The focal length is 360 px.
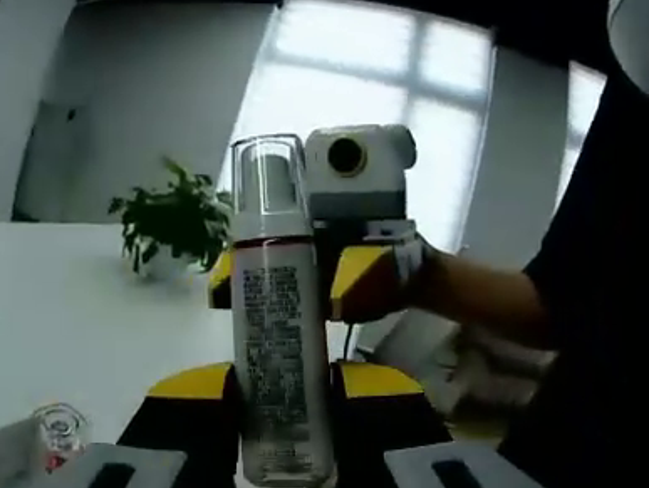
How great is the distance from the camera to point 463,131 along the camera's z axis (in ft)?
7.66

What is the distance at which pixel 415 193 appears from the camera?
7.949 ft

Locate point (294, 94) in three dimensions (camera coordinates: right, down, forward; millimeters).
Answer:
(-211, -1102, 2468)

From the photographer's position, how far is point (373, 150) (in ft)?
0.74

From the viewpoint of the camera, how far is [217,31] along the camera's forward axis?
8.163 ft

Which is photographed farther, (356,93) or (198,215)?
(356,93)

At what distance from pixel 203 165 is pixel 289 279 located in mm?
2679

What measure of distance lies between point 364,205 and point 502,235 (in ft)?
7.87

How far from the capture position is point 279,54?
8.067 feet

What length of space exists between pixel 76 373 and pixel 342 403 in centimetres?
54.8

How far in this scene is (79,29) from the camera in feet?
8.68

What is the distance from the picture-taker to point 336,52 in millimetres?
2409

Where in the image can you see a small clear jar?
(56, 433)

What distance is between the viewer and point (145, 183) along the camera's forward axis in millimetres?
2609

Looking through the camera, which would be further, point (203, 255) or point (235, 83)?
point (235, 83)

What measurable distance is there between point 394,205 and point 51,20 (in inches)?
131.12

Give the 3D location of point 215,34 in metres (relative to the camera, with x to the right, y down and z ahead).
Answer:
(-0.884, -1.738, 2.491)

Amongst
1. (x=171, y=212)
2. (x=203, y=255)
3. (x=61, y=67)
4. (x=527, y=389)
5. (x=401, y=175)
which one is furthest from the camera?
(x=61, y=67)
